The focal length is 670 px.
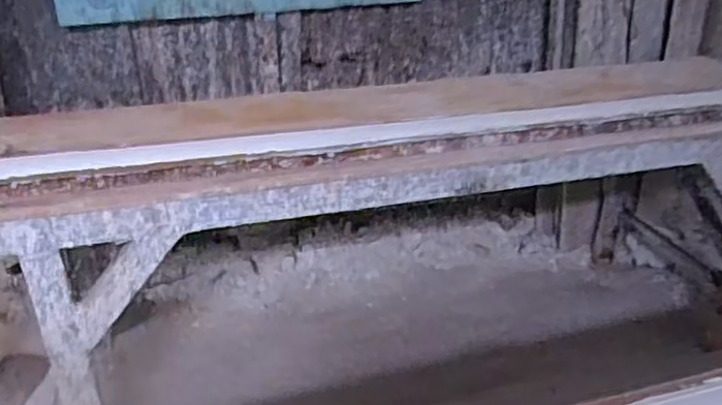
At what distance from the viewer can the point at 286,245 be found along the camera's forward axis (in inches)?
103.48

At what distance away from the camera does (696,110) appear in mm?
1791

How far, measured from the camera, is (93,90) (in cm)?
223.1

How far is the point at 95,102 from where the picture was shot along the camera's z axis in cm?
224.5

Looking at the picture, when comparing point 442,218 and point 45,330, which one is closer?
point 45,330

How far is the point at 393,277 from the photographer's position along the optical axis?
2555 millimetres

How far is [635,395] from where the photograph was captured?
0.841 metres

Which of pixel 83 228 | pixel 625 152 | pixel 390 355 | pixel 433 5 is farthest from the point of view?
pixel 433 5

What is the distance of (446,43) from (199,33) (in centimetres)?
92.6

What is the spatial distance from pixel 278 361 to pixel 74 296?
0.826m

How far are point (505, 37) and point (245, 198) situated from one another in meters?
1.615

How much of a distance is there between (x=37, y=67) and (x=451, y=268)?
1.616 metres

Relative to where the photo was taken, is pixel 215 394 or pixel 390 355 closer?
pixel 215 394

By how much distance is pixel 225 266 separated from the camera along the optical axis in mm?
2487

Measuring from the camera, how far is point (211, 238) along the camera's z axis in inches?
100.68

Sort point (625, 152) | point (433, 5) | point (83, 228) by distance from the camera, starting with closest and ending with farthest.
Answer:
1. point (83, 228)
2. point (625, 152)
3. point (433, 5)

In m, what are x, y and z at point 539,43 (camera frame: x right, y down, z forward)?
(0.704, -0.625, 2.677)

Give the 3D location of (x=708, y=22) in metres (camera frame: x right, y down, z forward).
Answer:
(1.276, -0.663, 2.515)

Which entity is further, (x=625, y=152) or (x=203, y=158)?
(x=625, y=152)

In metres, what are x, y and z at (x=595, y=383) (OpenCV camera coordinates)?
(0.639, 0.495, 1.858)

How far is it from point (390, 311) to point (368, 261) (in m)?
0.287

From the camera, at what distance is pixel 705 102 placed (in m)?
1.785

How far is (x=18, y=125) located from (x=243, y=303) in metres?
0.989
